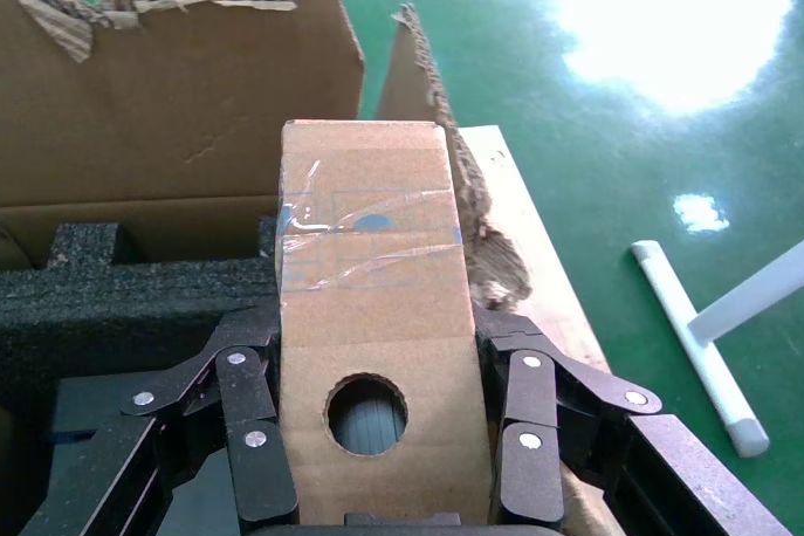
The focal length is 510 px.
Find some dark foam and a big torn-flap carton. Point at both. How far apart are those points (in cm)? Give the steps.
Dark foam: pixel (77, 304), depth ≈ 31.7 cm
Big torn-flap carton: pixel (136, 104), depth ≈ 28.7 cm
Difference across the image ≈ 12.4 cm
Depth difference = 31.7 - 28.7 = 3.0 cm
Distance = sqrt(difference across the image^2 + depth difference^2) = sqrt(12.4^2 + 3.0^2) = 12.8 cm
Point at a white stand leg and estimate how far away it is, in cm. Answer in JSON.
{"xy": [693, 345], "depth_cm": 120.7}
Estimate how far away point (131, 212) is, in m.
0.353
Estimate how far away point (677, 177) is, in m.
1.512
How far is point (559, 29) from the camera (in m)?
1.758
